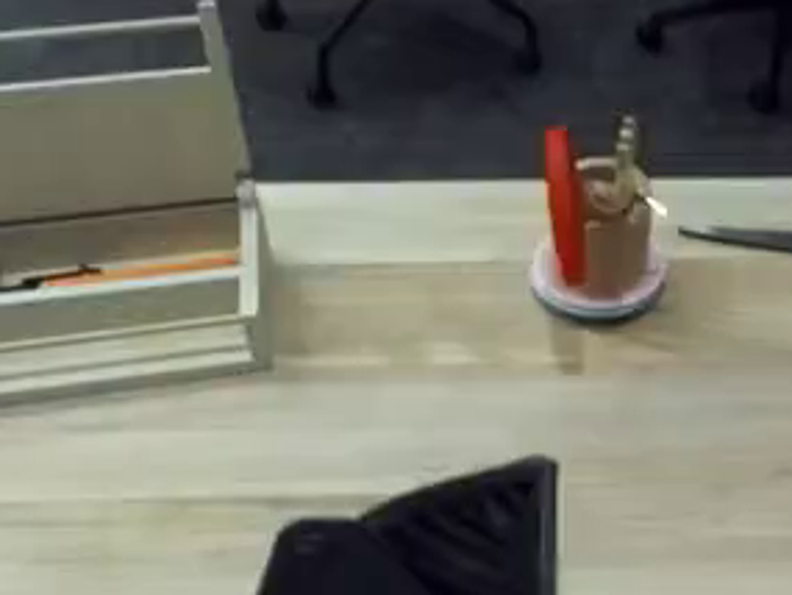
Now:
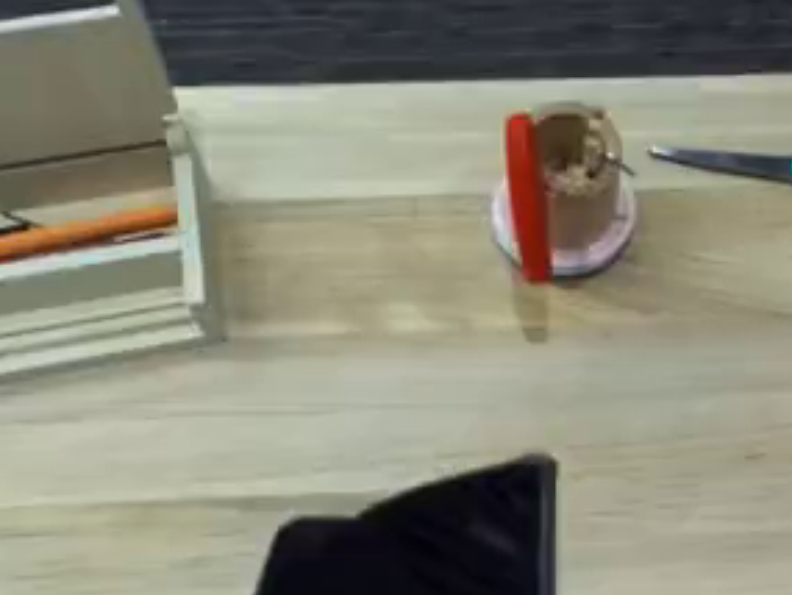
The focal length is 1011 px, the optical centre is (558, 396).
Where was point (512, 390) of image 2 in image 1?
[547, 412]
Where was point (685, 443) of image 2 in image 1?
[719, 459]
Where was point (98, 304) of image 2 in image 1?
[157, 334]
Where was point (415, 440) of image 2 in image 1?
[450, 452]
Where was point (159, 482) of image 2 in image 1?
[195, 482]
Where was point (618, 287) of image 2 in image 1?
[651, 332]
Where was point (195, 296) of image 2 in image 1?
[249, 313]
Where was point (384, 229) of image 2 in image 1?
[430, 285]
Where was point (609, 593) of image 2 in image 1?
[644, 589]
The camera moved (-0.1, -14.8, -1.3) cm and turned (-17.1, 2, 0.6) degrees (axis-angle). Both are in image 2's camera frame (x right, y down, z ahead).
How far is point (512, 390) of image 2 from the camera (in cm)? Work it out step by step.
In image 1: (547, 412)
Lens distortion: small
Corrected for the turn = (547, 412) rotated by (17.1, -2, -0.6) degrees = (509, 103)
Parallax in y = 103 - 390 = -287 px
Pixels from centre = 103 - 396 = -293 px
Depth = (focal length * move down - pixels from centre * move ahead) / parallax = (1011 * (-14.8) - (-293) * (-1.3)) / (-287) = (-14962.8 - 380.9) / (-287) = -15343.7 / (-287) = 53.5 cm
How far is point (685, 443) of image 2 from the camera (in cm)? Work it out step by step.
In image 1: (719, 459)
Lens distortion: small
Corrected for the turn = (719, 459) rotated by (17.1, -2, -0.6) degrees = (686, 151)
Parallax in y = 151 - 443 = -292 px
Pixels from centre = 151 - 396 = -245 px
Depth = (focal length * move down - pixels from centre * move ahead) / parallax = (1011 * (-14.8) - (-245) * (-1.3)) / (-292) = (-14962.8 - 318.5) / (-292) = -15281.3 / (-292) = 52.3 cm
